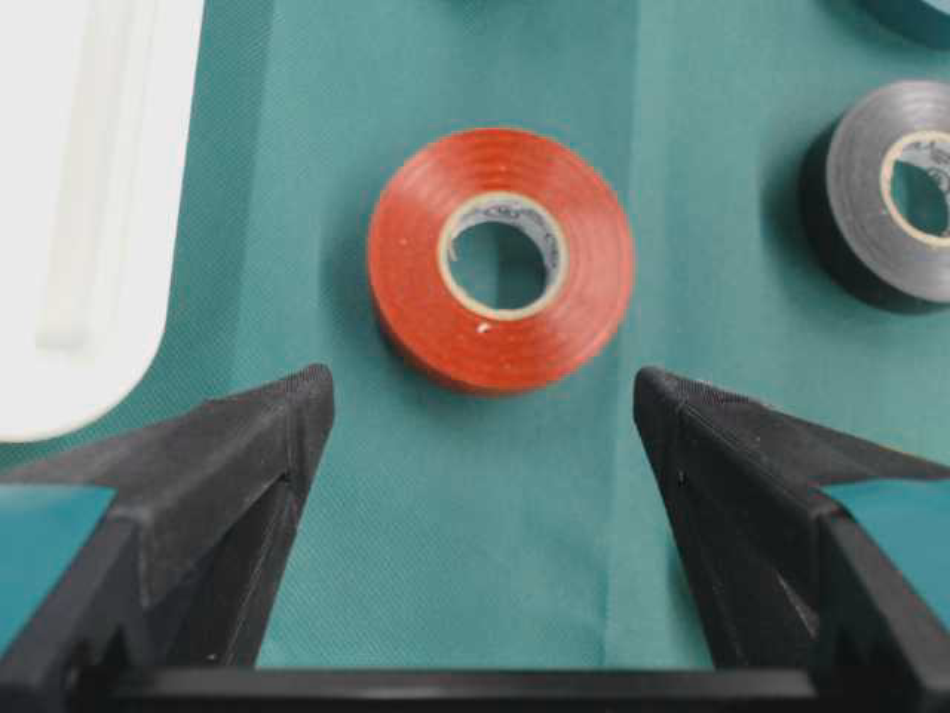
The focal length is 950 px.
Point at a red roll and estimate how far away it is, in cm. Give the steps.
Location: (579, 268)
Endpoints: (367, 260), (631, 260)
Size in the image = 631 - 367 = 264 px
Actual size ≈ 7.4 cm
Distance from the camera = focal length × actual size / size in the image = 950 × 7.4 / 264 = 26.6 cm
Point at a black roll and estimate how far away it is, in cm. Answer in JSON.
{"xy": [854, 208], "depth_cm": 28.0}
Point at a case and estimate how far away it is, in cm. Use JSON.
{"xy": [89, 223], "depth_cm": 26.1}
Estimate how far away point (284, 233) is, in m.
0.270
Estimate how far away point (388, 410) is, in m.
0.265
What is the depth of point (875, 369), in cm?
29.0
